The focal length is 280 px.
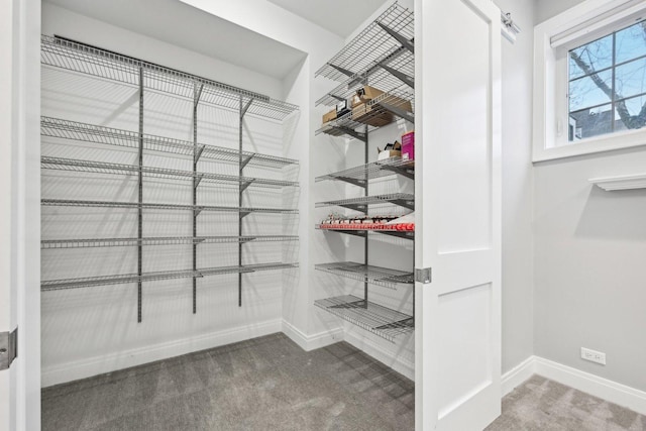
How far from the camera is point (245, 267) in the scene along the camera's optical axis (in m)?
2.26

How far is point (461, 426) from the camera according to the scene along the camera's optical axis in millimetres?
1319

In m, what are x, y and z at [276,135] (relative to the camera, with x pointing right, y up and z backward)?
(-0.46, 0.78, -2.73)

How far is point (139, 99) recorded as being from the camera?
209cm

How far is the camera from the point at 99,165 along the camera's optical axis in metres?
1.75

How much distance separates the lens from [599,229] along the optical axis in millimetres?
1685

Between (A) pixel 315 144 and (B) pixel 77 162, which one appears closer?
(B) pixel 77 162

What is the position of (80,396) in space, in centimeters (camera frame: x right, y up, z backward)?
(-147, -110, -170)

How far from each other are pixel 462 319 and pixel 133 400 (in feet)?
6.32

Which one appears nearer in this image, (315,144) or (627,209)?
(627,209)

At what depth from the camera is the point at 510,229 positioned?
1.79 m

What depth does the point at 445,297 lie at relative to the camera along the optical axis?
1273 mm

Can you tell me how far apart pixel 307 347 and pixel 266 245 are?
3.16 feet

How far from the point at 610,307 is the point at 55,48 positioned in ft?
12.2

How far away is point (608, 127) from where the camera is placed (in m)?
1.77

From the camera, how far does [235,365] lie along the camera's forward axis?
2064mm

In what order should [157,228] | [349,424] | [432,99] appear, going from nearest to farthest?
[432,99]
[349,424]
[157,228]

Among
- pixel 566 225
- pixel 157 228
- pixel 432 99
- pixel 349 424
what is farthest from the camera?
pixel 157 228

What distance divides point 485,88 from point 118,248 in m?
2.57

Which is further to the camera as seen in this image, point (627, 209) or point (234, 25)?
point (234, 25)

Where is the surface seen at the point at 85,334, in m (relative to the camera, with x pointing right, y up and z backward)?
(-1.62, -0.81, -1.91)

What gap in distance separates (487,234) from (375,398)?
1.16m

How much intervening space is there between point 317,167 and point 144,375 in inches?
78.3
